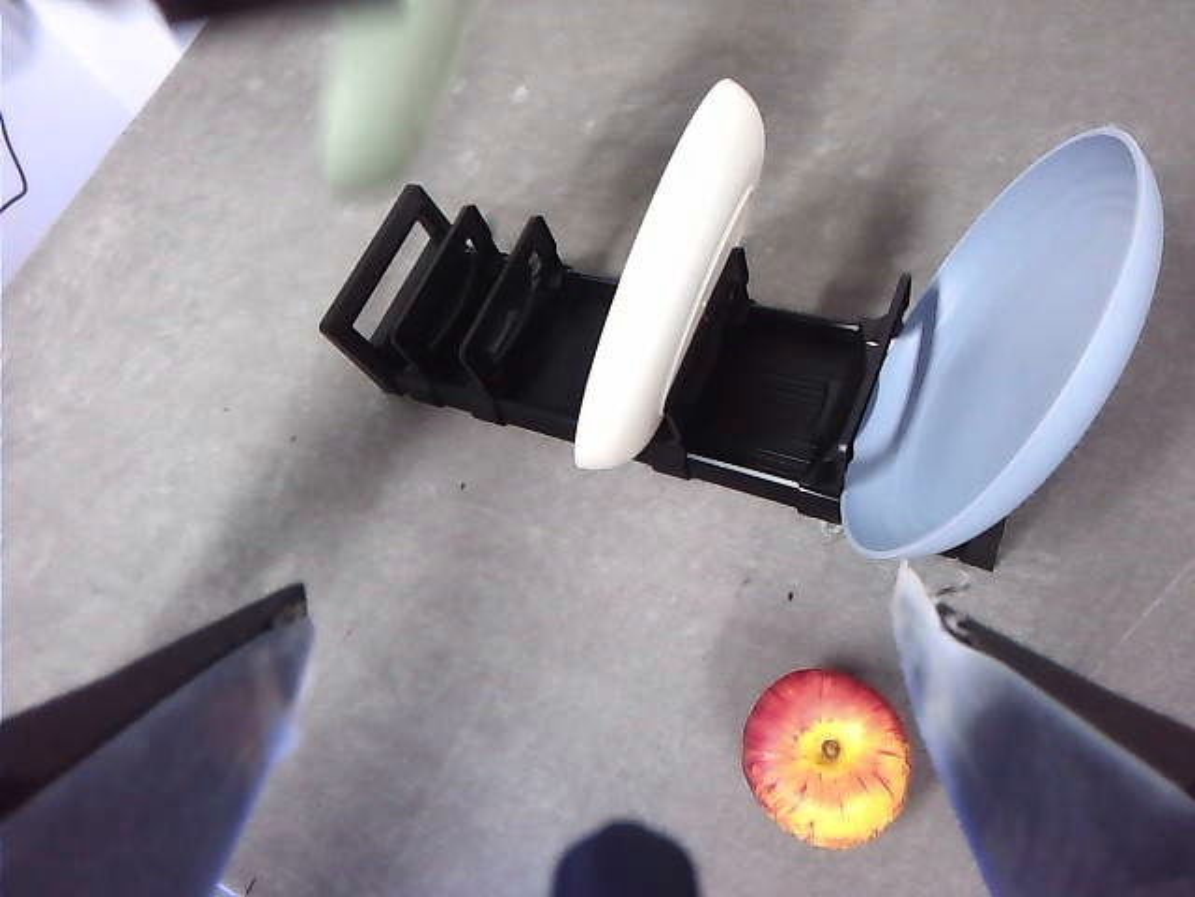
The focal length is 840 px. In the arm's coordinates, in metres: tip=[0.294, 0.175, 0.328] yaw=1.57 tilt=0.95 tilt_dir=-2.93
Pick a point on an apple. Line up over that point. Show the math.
Apple: pixel (828, 767)
Spot straight below the gripper: (787, 844)
Error right in the picture ≈ 0.024 m
Error up in the picture ≈ 0.021 m
Picture right, in the arm's axes = (cos(yaw), sin(yaw)) = (cos(1.57), sin(1.57)) = (0.001, 1.000)
Picture up, in the arm's axes = (-sin(yaw), cos(yaw)) = (-1.000, 0.001)
Move = error right × picture right + error up × picture up = 0.024 × (0.001, 1.000) + 0.021 × (-1.000, 0.001) = (-0.021, 0.024) m
New position = tip + move = (0.294, 0.175) + (-0.021, 0.024) = (0.273, 0.199) m
Distance to move = √((-0.021)² + 0.024²) = 0.032 m
Lined up before the move (within 0.02 m)? 0.032 ≥ 0.02, so no
